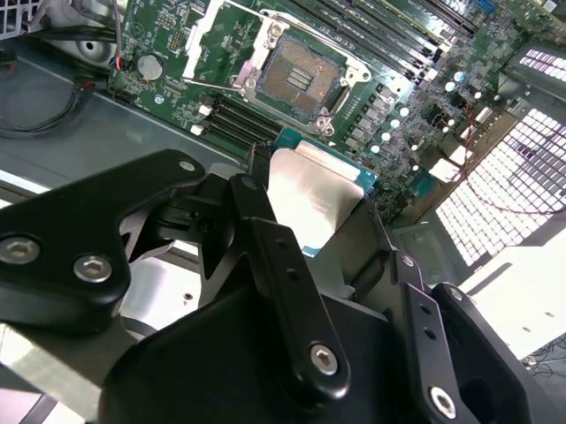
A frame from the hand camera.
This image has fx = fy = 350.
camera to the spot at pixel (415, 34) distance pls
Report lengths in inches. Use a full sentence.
Measured from the camera, the spot at pixel (415, 34) is 10.6in away.
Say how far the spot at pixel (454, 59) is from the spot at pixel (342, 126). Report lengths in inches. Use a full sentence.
A straight line from the spot at pixel (454, 59) to the spot at pixel (342, 126) would be 4.1in long.
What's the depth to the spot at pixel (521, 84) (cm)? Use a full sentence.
From where the picture was taken, the spot at pixel (521, 84) is about 27.8cm away.
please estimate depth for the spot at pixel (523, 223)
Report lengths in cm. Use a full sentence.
The z-distance from the camera to the spot at pixel (523, 223) is 23.5cm.
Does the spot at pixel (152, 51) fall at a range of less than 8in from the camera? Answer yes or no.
No
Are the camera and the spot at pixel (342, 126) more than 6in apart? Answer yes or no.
Yes
